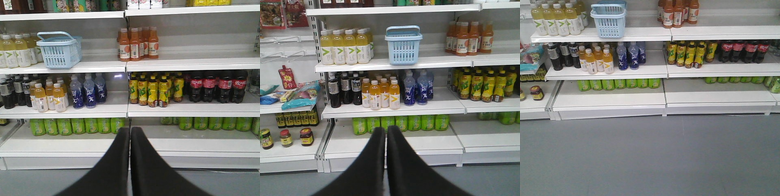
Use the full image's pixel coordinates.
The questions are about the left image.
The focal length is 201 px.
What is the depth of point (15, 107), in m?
1.393
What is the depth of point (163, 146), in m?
1.346
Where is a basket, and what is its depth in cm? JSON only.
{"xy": [58, 50], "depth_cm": 110.3}
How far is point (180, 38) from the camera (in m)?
1.432
